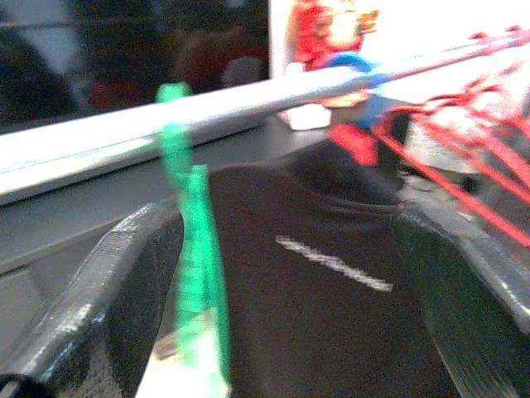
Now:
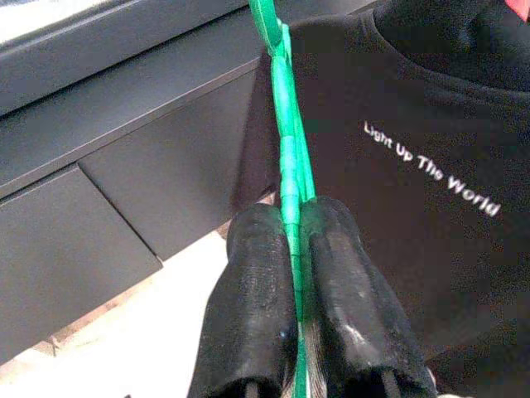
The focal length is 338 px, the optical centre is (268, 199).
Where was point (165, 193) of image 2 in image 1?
hidden
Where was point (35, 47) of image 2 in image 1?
hidden
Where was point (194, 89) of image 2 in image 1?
hidden
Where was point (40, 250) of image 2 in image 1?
out of view
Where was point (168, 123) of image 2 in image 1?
hidden
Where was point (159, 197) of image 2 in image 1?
hidden
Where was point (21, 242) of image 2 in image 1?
out of view
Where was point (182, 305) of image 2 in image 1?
out of view
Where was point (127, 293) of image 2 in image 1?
out of view
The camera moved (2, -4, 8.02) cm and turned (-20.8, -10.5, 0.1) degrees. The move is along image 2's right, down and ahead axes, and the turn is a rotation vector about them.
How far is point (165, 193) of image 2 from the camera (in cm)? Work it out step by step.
Same point in image 1: hidden, so can't triangulate
Depth by eye ≈ 59.4 cm
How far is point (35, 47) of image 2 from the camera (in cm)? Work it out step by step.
Same point in image 1: hidden, so can't triangulate
Depth by eye ≈ 51.2 cm
